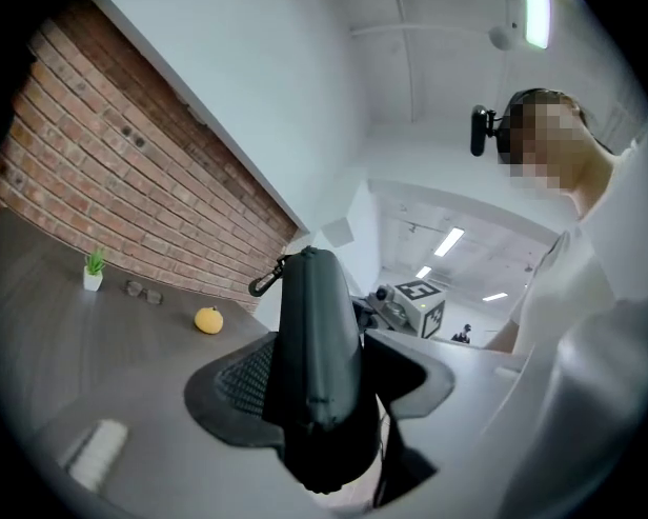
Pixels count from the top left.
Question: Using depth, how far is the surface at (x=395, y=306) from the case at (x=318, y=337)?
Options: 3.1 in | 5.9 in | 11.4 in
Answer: 5.9 in

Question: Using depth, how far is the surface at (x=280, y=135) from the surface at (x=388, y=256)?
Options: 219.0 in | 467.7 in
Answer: 219.0 in

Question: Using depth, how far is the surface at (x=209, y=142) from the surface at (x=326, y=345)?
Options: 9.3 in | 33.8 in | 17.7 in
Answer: 33.8 in

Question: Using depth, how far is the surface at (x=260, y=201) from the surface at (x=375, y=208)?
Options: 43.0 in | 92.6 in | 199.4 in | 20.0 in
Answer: 92.6 in

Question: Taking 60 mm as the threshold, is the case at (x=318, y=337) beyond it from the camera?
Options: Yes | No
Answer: Yes

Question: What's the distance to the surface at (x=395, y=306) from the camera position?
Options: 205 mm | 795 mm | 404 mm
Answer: 205 mm

